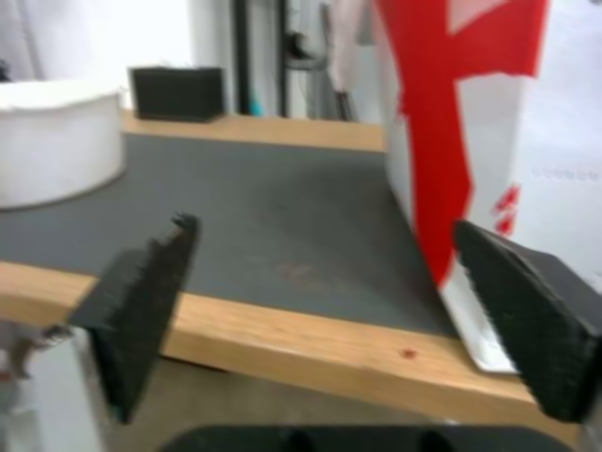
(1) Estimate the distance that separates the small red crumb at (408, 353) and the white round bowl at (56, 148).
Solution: approximately 41.6 centimeters
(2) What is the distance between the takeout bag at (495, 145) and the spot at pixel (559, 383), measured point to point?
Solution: approximately 12.8 centimeters
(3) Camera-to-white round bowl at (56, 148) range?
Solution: approximately 35.8 centimeters
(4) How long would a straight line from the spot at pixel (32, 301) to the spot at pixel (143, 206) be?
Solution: approximately 14.4 centimeters
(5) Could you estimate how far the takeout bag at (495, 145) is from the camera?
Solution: approximately 17.6 centimeters
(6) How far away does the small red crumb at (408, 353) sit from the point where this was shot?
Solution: approximately 22.5 centimeters
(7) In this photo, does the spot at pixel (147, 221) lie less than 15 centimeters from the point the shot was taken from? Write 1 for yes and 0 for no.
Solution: 0
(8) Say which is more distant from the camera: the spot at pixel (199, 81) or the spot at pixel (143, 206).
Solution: the spot at pixel (199, 81)
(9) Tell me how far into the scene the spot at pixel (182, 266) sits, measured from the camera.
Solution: approximately 11.0 centimeters
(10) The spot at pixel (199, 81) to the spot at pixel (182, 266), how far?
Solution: approximately 71.6 centimeters
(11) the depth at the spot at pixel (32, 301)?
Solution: approximately 26.0 centimeters
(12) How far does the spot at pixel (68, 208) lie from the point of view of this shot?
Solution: approximately 37.5 centimeters
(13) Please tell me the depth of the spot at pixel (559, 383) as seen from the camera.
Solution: approximately 7.7 centimeters
